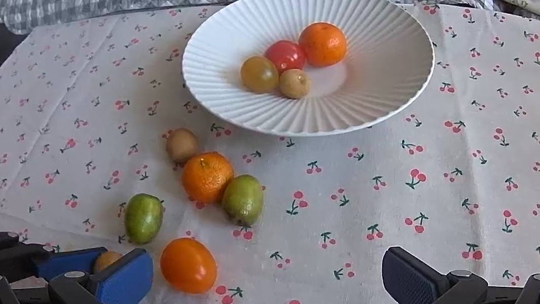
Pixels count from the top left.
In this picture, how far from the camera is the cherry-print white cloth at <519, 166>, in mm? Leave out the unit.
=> 253
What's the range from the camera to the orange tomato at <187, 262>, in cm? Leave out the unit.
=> 22.0
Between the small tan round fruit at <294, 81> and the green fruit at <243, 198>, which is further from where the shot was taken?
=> small tan round fruit
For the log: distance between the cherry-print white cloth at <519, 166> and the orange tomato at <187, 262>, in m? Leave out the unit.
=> 0.257
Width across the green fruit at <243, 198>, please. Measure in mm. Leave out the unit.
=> 28
